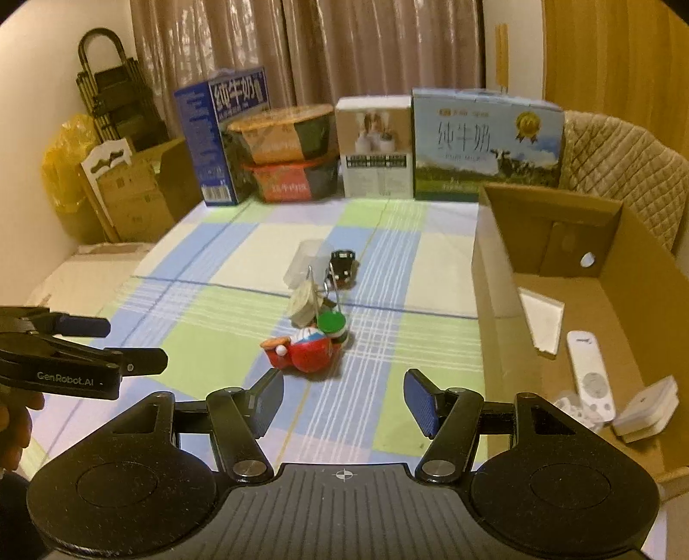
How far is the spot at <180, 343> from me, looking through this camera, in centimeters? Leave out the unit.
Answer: 37.7
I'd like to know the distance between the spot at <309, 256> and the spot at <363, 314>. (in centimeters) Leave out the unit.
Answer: 14.3
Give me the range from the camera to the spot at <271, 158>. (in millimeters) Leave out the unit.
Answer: 551
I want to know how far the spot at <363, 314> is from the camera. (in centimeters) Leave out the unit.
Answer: 38.4
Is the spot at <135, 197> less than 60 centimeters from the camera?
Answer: No.
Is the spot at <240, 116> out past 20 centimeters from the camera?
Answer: Yes.
